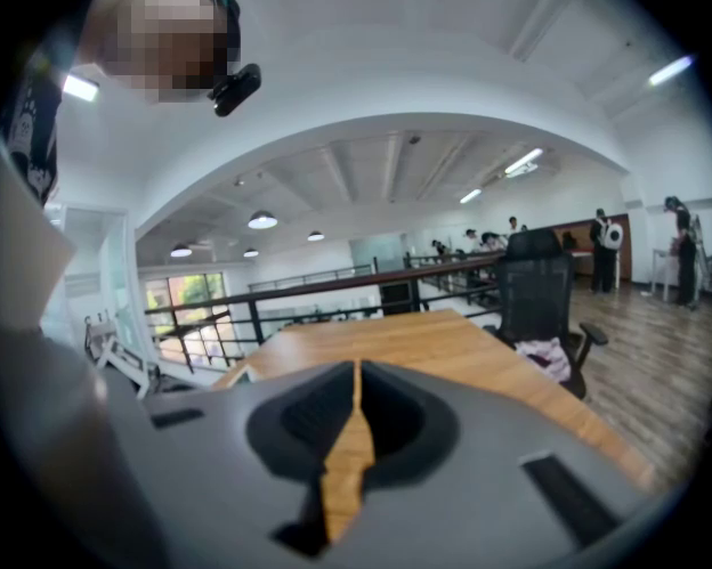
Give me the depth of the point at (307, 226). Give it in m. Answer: 6.37m
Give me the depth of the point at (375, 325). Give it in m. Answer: 0.86m
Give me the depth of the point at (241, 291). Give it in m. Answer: 6.66m
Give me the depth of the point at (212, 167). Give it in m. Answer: 1.11m
